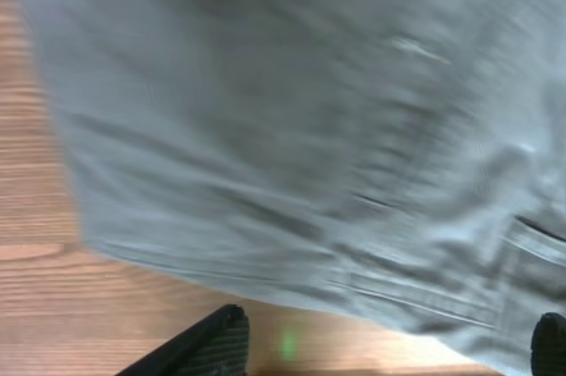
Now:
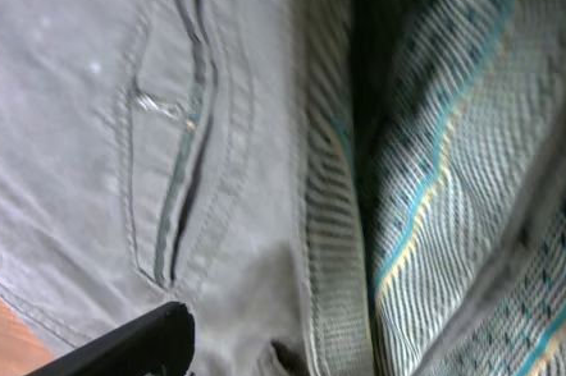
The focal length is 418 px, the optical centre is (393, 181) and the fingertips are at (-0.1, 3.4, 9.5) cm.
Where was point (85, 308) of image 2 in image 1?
[278, 244]
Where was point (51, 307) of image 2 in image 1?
[231, 254]
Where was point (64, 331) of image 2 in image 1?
[254, 270]
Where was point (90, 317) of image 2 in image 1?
[284, 250]
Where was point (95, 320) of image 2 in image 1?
[291, 250]
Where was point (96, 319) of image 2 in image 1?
[293, 249]
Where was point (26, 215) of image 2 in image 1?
[205, 174]
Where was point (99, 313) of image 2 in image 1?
[300, 243]
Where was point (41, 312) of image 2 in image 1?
[213, 262]
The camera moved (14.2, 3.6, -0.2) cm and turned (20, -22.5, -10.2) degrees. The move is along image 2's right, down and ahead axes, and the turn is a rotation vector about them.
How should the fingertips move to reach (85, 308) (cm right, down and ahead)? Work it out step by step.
In image 1: (278, 244)
Lens distortion: small
With the camera's turn undone = (278, 244) rotated by (-20, 22.5, 10.2) degrees = (419, 395)
Shift in x = 419 − 85 = 334 px
Pixels from centre = 419 − 393 = 26 px
Depth = (focal length × move right − pixels from centre × move ahead) / shift = (418 × 14.2 − 26 × (-0.2)) / 334 = (5935.6 − (-5.2)) / 334 = 5940.8 / 334 = 17.8 cm
Right of the camera ≈ -13.3 cm
Down from the camera ≈ 5.5 cm
Offset = (right, down, depth) − fingertips = (-13.3, 5.5, 17.8) − (-0.1, 3.4, 9.5) = (-13.2, 2.1, 8.3) cm
Is that point where the fingertips would close? no
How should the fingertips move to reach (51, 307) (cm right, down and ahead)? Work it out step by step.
In image 1: (231, 254)
Lens distortion: small
With the camera's turn undone = (231, 254) rotated by (-20, 22.5, 10.2) degrees = (371, 391)
Shift in x = 371 − 51 = 320 px
Pixels from centre = 371 − 393 = -22 px
Depth = (focal length × move right − pixels from centre × move ahead) / shift = (418 × 14.2 − (-22) × (-0.2)) / 320 = (5935.6 − 4.4) / 320 = 5931.2 / 320 = 18.5 cm
Right of the camera ≈ -15.3 cm
Down from the camera ≈ 5.7 cm
Offset = (right, down, depth) − fingertips = (-15.3, 5.7, 18.5) − (-0.1, 3.4, 9.5) = (-15.2, 2.3, 9.0) cm
Is that point where the fingertips would close? no
